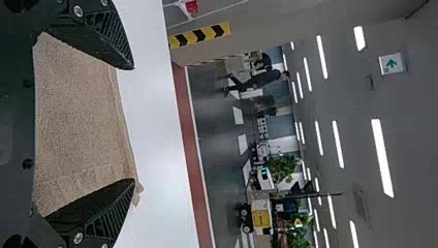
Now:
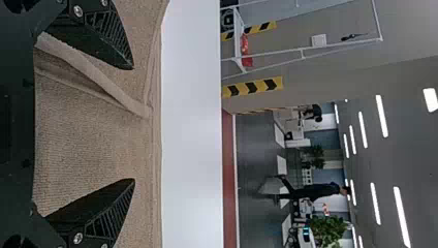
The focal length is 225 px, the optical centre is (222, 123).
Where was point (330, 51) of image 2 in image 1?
out of view
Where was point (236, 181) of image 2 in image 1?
[195, 132]
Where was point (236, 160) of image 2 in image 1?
[193, 113]
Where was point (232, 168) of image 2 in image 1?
[191, 121]
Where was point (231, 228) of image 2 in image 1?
[197, 175]
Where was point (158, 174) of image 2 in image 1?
[113, 70]
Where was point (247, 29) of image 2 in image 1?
out of view
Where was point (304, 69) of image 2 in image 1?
[248, 13]
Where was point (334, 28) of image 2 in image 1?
out of view
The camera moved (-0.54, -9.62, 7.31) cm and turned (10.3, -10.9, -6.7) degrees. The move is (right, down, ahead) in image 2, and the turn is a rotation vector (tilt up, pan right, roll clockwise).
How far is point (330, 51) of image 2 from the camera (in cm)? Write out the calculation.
Match in image 1: out of view, so can't triangulate
Depth: about 198.8 cm
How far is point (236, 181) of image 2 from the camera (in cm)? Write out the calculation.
Match in image 1: (195, 132)
Lens distortion: small
Corrected for the turn = (195, 132) rotated by (-10.3, 10.9, 6.7) degrees = (235, 172)
Shift in y = 172 - 181 = -9 px, too small to triangulate
Depth: about 289.6 cm
